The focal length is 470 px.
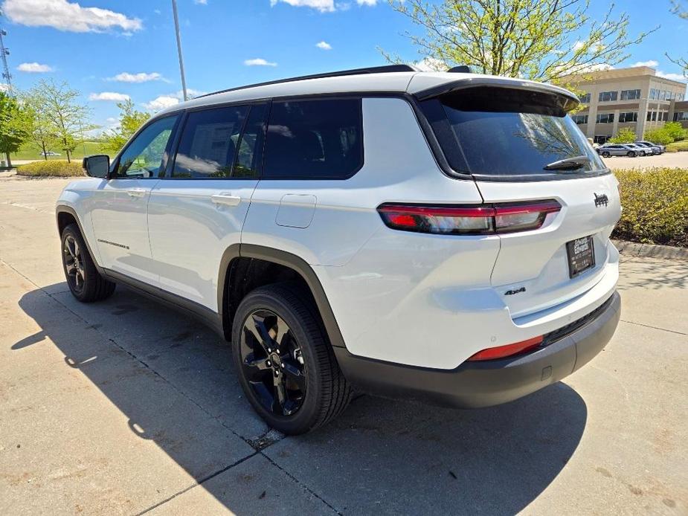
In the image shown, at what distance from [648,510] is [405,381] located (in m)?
1.23

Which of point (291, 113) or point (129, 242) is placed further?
point (129, 242)

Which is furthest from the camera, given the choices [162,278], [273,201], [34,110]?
[34,110]

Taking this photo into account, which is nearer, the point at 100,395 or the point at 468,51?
the point at 100,395

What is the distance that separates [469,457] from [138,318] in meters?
3.35

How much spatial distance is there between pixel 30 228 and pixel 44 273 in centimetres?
451

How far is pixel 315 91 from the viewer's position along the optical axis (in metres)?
2.51

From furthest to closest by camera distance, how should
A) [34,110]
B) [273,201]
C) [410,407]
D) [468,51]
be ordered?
1. [34,110]
2. [468,51]
3. [410,407]
4. [273,201]

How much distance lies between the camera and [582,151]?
2568 millimetres

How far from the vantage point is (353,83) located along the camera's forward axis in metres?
2.34

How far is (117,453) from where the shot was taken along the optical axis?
251 cm

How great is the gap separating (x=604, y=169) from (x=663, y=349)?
5.88ft

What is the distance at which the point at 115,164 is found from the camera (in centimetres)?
410

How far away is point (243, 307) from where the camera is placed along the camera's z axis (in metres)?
2.70

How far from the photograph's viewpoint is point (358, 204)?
206 centimetres

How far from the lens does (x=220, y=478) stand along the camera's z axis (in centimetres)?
232

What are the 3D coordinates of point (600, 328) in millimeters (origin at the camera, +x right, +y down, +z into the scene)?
(1283, 351, 2348)

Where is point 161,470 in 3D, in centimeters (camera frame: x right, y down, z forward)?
(-92, 108, 238)

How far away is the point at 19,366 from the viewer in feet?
11.6

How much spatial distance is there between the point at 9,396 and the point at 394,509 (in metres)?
2.64

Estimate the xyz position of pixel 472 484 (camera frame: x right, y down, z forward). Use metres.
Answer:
(0.62, 1.09, 2.26)

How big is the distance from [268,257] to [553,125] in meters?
1.67

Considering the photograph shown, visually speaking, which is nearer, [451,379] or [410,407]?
[451,379]
